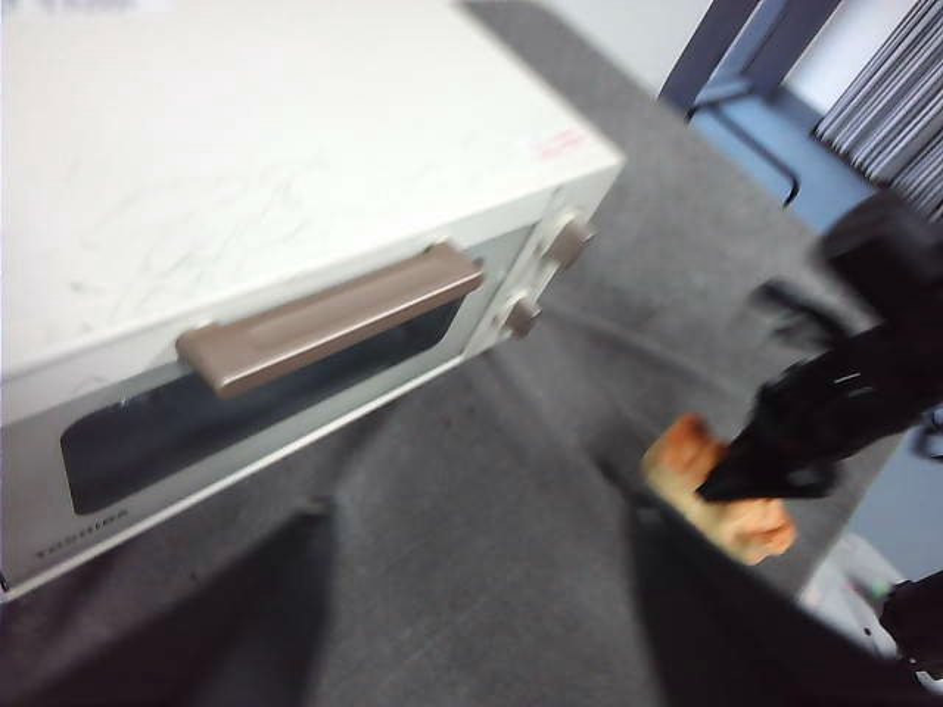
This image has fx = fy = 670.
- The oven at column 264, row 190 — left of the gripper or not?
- Yep
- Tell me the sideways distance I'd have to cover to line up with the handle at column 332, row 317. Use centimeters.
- 6 cm to the left
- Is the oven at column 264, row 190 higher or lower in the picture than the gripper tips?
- Higher
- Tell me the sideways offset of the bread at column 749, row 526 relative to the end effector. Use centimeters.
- 18 cm to the right
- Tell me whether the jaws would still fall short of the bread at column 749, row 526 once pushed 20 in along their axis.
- Nope
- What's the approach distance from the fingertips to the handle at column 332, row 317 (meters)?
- 0.15 m
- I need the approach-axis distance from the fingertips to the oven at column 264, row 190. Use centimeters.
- 18 cm
